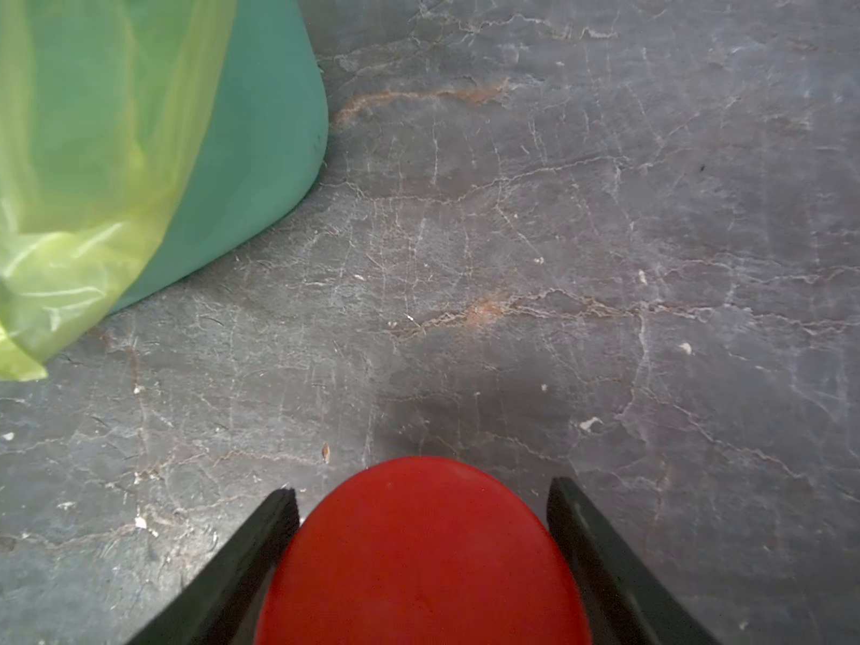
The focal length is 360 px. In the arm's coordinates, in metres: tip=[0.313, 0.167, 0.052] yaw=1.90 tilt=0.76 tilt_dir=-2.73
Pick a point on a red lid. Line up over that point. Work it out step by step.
Red lid: pixel (421, 556)
Where the gripper would land: (417, 518)
Gap right in the picture ≈ 0.002 m
Gap up in the picture ≈ -0.003 m
Picture right, in the arm's axes = (cos(yaw), sin(yaw)) = (cos(1.90), sin(1.90)) = (-0.323, 0.946)
Picture up, in the arm's axes = (-sin(yaw), cos(yaw)) = (-0.946, -0.323)
Move = gap right × picture right + gap up × picture up = 0.002 × (-0.323, 0.946) + (-0.003) × (-0.946, -0.323) = (0.002, 0.003) m
New position = tip + move = (0.313, 0.167) + (0.002, 0.003) = (0.315, 0.170) m
Length of the move = √(0.002² + 0.003²) = 0.004 m
Lined up already (within 0.02 m)? 0.004 < 0.02, so yes
